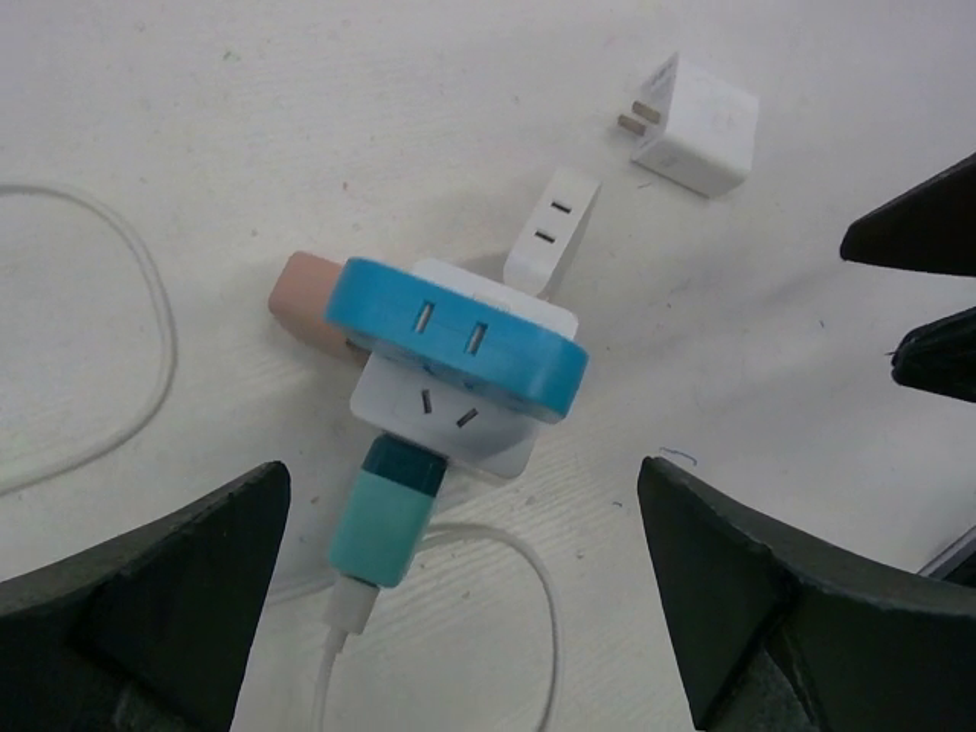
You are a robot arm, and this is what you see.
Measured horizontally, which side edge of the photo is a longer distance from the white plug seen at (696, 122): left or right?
Left.

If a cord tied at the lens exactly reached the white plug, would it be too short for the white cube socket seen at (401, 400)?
No.

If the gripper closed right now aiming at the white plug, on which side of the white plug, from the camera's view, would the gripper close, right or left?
Left.

